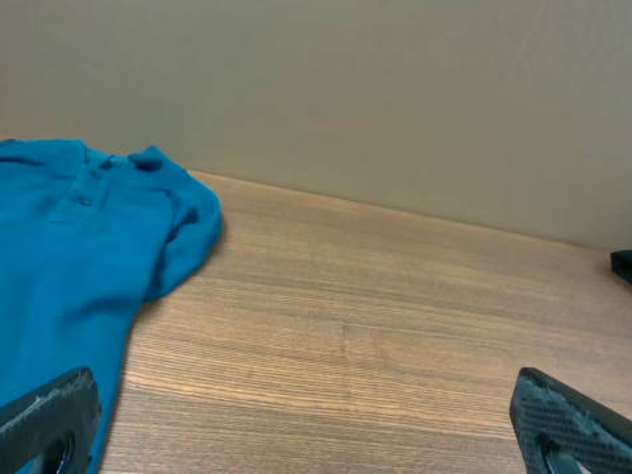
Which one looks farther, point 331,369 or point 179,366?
point 331,369

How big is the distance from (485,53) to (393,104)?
0.124m

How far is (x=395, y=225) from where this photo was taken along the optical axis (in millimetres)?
596

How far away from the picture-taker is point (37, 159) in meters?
0.443

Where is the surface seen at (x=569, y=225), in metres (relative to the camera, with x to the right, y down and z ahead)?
(0.398, -0.018, 0.673)

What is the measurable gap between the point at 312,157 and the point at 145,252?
301mm

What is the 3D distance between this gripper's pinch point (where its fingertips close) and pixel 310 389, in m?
0.235

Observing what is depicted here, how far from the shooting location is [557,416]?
0.079m

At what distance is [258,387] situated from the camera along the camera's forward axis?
305mm

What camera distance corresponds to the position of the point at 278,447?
0.270 m

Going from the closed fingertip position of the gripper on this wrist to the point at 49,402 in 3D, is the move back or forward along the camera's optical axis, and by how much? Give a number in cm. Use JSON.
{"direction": "back", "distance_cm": 1.8}

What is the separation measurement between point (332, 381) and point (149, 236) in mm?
210

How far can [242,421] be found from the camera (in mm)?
279

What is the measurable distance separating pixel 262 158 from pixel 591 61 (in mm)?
437

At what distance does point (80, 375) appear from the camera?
0.289 feet

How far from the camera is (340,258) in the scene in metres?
0.486

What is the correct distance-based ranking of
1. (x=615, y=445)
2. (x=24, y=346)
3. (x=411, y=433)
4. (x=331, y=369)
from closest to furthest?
1. (x=615, y=445)
2. (x=24, y=346)
3. (x=411, y=433)
4. (x=331, y=369)

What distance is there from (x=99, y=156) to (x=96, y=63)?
114 mm

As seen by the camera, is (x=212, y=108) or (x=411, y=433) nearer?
(x=411, y=433)

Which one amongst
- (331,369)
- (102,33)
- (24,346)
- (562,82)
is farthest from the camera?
(562,82)

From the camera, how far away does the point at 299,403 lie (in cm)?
30.3

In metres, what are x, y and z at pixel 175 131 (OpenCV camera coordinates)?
(-0.188, -0.142, 0.571)

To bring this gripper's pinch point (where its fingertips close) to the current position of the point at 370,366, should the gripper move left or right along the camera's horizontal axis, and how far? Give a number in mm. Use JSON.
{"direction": "right", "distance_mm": 47}

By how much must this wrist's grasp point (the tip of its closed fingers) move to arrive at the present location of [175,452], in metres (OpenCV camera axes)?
(-0.081, 0.094, 0.156)

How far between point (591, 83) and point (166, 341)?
0.589 meters

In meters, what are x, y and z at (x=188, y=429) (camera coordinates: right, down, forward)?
(-0.080, 0.121, 0.265)
